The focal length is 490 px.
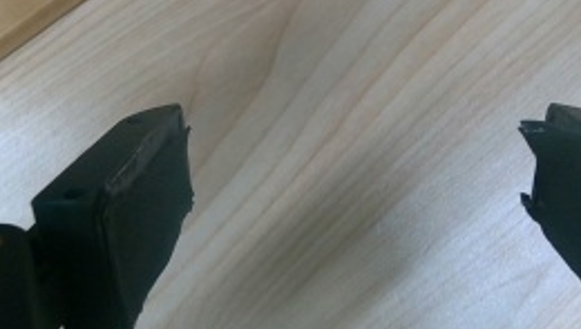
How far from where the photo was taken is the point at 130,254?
0.268 ft

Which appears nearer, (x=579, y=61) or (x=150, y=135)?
(x=150, y=135)

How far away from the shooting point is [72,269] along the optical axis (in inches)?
3.01

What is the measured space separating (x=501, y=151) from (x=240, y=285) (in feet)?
0.336

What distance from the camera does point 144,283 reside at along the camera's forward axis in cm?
8.7

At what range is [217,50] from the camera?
17.9 centimetres

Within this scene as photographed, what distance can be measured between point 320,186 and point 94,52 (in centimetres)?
9.6

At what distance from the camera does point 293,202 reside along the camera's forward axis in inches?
6.66

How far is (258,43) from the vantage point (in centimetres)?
17.8

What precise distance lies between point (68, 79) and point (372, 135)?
111mm

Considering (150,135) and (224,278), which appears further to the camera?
(224,278)

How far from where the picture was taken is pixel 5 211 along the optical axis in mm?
175

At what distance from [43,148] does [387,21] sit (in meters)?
0.132

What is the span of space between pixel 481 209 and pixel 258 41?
10.0 cm

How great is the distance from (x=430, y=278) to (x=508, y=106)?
0.223 ft

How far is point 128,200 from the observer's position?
0.266ft

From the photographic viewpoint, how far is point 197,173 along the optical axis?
6.81 inches

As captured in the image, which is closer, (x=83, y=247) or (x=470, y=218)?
(x=83, y=247)

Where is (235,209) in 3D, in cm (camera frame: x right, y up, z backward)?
(-1.8, -1.5, -17.0)

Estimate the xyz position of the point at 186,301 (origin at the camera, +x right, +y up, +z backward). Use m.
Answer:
(-0.034, -0.045, -0.167)

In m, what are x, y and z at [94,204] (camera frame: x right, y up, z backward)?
(-0.028, -0.006, -0.073)
